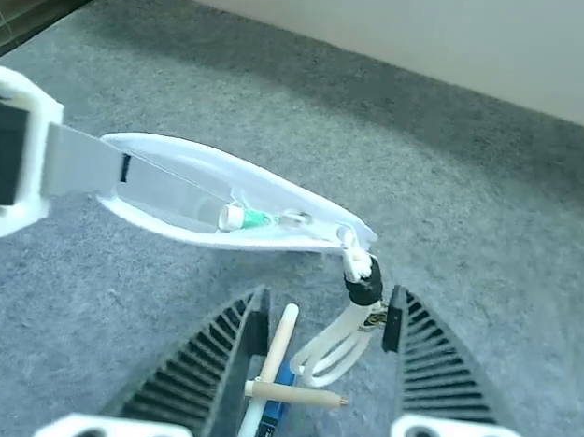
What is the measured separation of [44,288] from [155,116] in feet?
0.759

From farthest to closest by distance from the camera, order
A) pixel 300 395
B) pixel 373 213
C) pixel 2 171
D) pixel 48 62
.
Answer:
pixel 48 62, pixel 373 213, pixel 300 395, pixel 2 171

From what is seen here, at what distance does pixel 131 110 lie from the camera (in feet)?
1.701

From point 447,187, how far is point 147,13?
1.677 ft

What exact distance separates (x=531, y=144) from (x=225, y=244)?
379 millimetres

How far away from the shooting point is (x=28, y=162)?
0.463 feet

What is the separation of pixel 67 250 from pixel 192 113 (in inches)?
8.17

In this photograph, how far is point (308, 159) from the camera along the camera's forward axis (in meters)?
0.446

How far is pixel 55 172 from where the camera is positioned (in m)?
0.152

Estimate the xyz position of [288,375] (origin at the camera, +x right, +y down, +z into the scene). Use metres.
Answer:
(-0.003, 0.116, 0.312)

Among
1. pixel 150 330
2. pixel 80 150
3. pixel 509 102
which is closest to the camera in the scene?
pixel 80 150

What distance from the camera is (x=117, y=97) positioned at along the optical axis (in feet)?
1.751

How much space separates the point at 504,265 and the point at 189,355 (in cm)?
33.4

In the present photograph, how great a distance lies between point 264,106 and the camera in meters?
0.499

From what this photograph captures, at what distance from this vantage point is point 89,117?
0.518 meters

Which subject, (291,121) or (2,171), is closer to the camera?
(2,171)

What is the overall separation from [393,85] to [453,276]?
10.00 inches

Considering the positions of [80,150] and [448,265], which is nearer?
[80,150]

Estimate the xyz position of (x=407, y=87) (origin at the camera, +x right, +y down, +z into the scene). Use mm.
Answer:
(137, -155, 495)

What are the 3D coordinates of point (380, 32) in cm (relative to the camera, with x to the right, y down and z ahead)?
(10.7, -22.4, 50.5)

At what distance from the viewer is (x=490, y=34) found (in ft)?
1.425

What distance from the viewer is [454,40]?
46.2 centimetres

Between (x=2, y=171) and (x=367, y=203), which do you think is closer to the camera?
(x=2, y=171)
